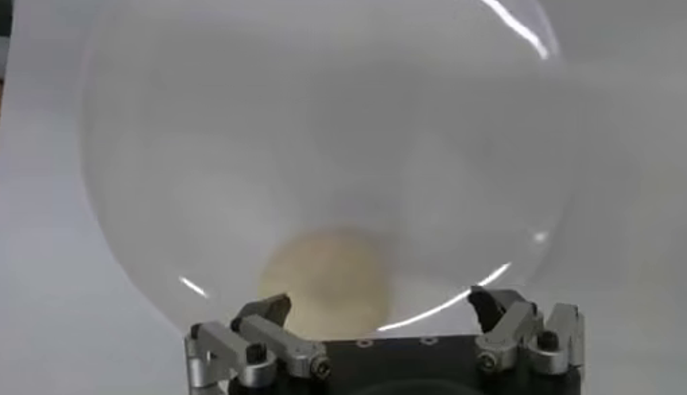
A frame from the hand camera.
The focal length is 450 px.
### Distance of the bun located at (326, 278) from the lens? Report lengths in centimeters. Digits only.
29.8

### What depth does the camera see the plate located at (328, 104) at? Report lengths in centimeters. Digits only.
30.2

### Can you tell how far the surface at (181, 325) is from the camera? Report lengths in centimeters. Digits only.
29.2

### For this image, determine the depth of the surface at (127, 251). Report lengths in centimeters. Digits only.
28.9

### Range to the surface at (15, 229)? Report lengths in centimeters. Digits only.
29.1

